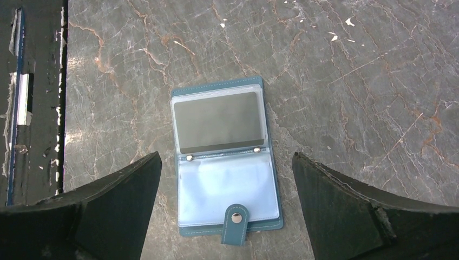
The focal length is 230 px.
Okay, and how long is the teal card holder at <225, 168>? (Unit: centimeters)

16.6 centimeters

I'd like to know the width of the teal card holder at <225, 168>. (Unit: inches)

4.0 inches

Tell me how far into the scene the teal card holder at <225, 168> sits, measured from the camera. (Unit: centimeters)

23.6 centimeters

